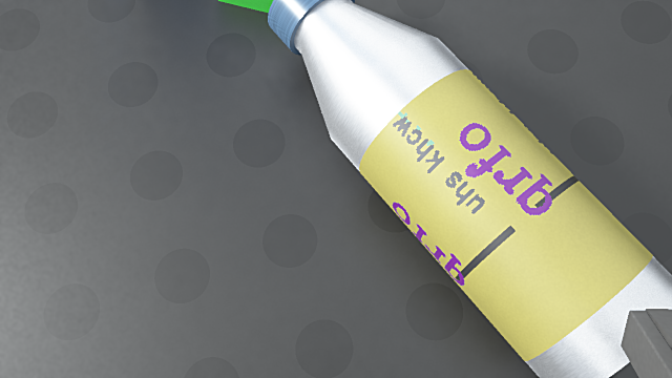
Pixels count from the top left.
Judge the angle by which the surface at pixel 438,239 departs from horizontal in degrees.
69
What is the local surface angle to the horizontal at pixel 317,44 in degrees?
47
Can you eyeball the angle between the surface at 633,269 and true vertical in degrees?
67
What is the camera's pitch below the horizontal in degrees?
71
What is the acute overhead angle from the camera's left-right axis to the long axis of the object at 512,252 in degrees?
51
